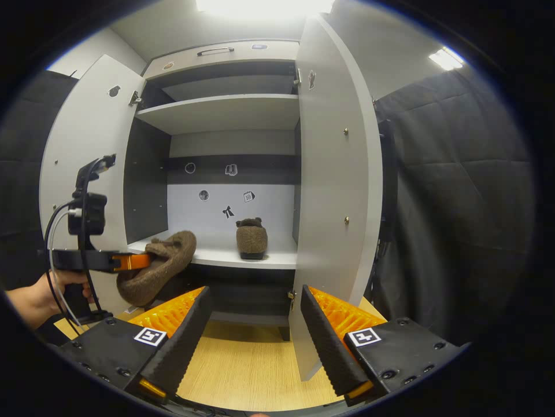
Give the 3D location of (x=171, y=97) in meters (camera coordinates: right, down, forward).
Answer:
(-0.422, -0.536, 0.547)

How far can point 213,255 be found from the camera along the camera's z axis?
43.6 centimetres

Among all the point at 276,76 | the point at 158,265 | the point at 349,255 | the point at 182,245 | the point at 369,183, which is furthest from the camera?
the point at 276,76

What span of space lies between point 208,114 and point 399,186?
1022mm

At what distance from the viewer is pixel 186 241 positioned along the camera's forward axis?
1.205 feet

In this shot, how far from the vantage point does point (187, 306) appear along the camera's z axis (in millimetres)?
102

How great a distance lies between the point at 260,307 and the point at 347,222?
17.88 inches

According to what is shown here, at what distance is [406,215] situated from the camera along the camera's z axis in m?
0.828

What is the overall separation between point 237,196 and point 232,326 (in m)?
0.547

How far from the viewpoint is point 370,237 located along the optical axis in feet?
0.449

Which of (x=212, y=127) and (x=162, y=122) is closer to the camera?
(x=162, y=122)

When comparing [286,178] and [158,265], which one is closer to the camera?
[158,265]

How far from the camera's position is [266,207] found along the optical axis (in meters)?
0.719

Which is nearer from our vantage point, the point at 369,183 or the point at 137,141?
the point at 369,183

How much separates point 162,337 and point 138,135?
2.081ft

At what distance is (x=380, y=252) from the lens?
1000 millimetres

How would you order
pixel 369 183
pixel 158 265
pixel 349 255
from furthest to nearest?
pixel 158 265, pixel 349 255, pixel 369 183

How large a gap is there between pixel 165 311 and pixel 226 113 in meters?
0.590

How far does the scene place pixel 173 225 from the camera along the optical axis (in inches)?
27.16

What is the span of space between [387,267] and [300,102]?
40.92 inches

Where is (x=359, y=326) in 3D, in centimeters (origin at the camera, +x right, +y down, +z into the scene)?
(5.1, 7.7, 8.0)

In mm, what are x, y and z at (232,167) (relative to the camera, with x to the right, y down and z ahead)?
(-176, -183, 697)

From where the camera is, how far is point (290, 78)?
50.5 centimetres
